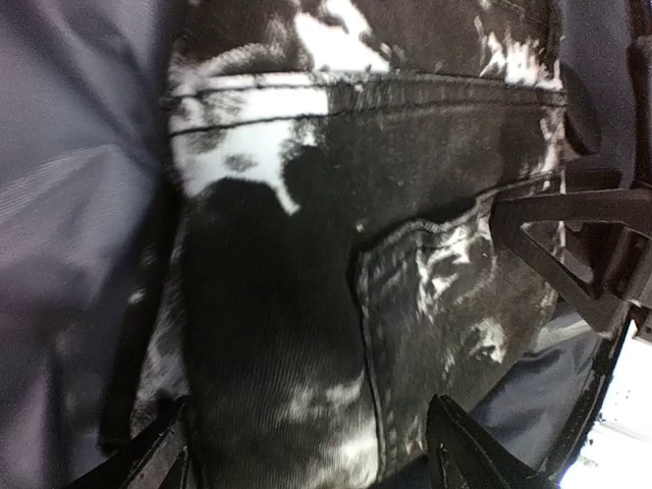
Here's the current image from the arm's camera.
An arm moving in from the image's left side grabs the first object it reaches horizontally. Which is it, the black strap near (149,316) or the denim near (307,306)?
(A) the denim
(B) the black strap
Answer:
B
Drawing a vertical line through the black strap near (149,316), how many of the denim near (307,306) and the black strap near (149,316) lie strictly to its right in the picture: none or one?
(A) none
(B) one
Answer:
B
